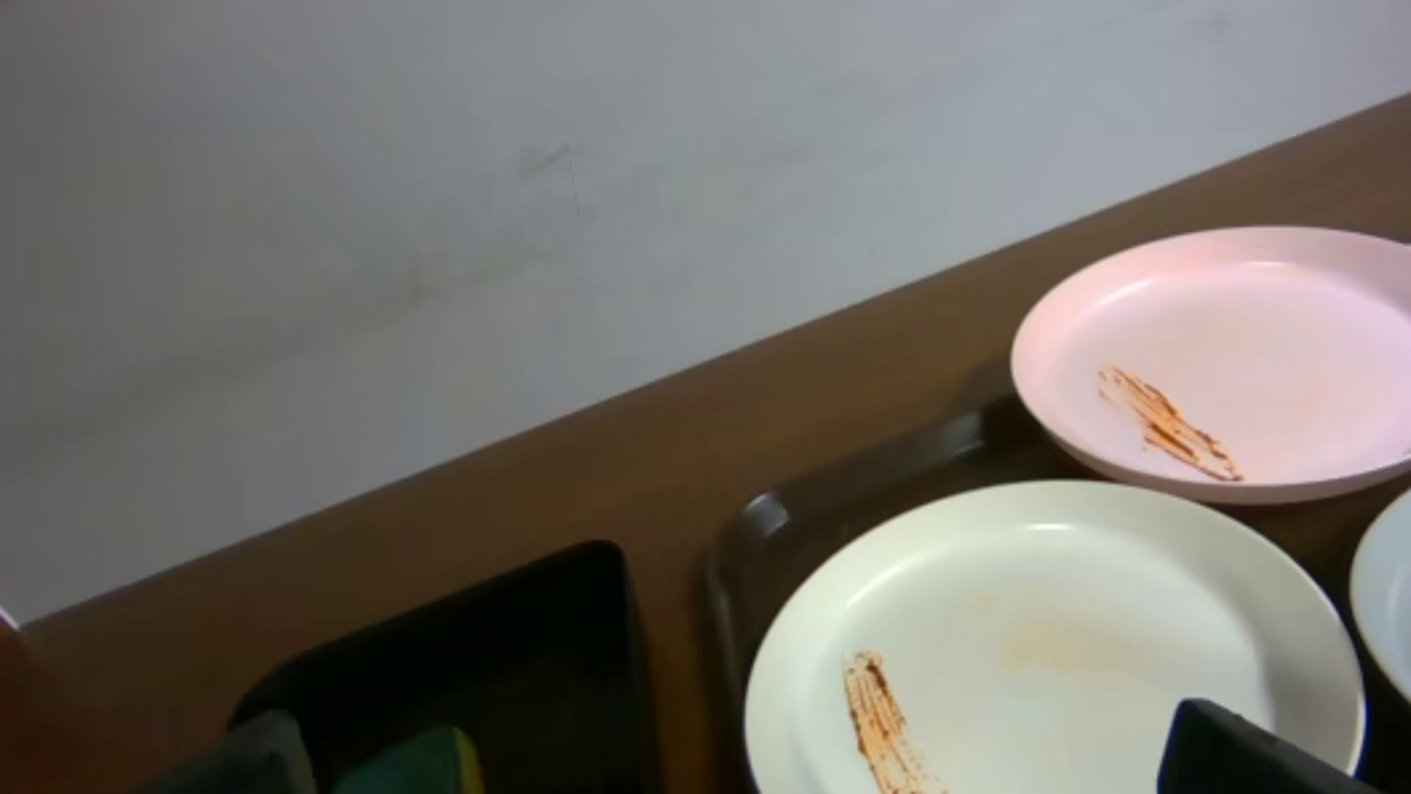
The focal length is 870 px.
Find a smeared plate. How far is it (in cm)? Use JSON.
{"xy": [1260, 364], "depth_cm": 40.1}
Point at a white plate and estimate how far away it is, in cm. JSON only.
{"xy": [1064, 605], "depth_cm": 31.9}
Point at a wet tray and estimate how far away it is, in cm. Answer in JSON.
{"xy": [987, 447], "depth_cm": 42.0}
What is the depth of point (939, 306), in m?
0.58
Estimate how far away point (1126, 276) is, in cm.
46.8
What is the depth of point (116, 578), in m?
0.67
